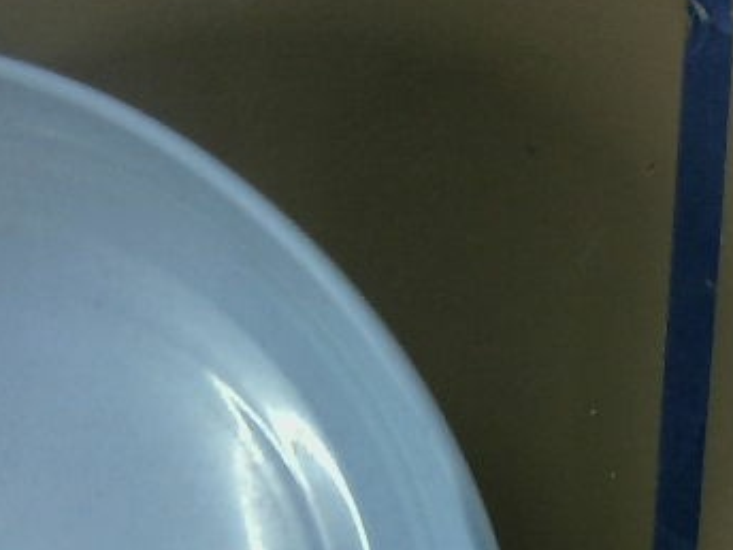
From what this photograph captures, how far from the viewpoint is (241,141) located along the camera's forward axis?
0.211 meters

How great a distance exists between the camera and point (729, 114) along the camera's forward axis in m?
0.197

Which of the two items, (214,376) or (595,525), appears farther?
(595,525)

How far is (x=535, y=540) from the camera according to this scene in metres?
0.217

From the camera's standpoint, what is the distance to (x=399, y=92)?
0.672 ft

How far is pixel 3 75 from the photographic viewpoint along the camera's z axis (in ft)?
0.476

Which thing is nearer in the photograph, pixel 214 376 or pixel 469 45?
pixel 214 376

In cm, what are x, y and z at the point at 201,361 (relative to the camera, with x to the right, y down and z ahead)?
(-2.6, 1.4, 16.0)

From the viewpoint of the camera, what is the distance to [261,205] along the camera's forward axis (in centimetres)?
15.4

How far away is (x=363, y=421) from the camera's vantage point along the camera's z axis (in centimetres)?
15.5

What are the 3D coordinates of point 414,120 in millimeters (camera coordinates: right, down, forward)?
(10, -32, 205)

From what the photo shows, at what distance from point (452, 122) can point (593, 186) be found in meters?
0.032

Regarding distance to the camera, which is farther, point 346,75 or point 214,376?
point 346,75

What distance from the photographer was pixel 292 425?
0.523ft

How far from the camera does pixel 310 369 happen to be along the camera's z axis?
156 mm

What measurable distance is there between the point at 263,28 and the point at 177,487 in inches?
3.76

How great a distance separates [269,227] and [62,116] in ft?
0.108

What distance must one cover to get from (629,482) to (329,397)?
89 millimetres

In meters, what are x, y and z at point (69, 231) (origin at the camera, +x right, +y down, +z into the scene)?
(-0.046, -0.007, 0.157)

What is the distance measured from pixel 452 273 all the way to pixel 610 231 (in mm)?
34

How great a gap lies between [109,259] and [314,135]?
0.211ft
